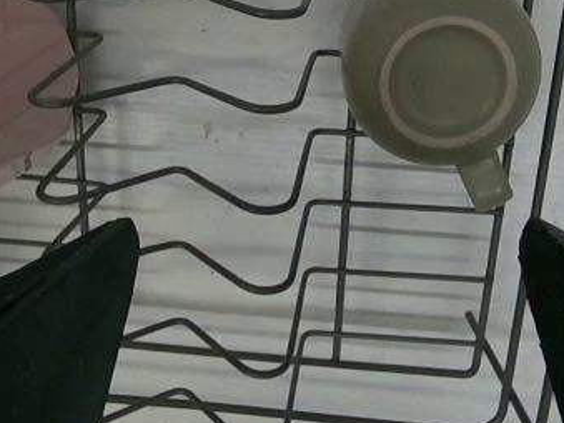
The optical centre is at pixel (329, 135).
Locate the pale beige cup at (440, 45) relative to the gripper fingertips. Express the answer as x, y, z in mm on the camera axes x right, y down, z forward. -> (33, -44, 40)
